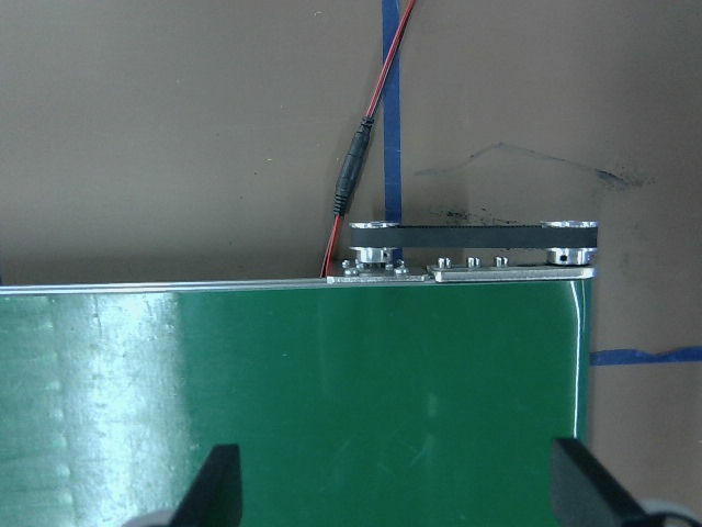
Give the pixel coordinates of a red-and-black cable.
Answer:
(355,164)

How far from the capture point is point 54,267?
1.000 ft

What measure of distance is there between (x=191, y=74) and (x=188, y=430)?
0.653 ft

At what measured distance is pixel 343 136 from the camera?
303mm

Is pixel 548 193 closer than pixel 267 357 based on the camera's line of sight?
No

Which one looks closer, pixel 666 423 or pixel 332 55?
pixel 332 55

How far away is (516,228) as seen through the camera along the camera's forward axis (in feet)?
0.81

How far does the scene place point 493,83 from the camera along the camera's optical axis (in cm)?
30.4

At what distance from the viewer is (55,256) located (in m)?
0.30

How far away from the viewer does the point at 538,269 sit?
0.24m

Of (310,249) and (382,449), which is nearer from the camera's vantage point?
(382,449)

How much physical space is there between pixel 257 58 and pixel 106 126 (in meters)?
0.10

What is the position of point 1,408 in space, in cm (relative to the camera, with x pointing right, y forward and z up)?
(-17.5, 24.9, -7.2)

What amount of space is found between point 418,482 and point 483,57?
0.24 meters

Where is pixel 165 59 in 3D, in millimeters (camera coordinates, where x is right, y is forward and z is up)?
(-111, 295, 118)

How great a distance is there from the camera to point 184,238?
30.6cm

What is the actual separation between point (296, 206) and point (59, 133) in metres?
0.14

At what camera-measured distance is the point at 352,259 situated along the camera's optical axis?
311 mm
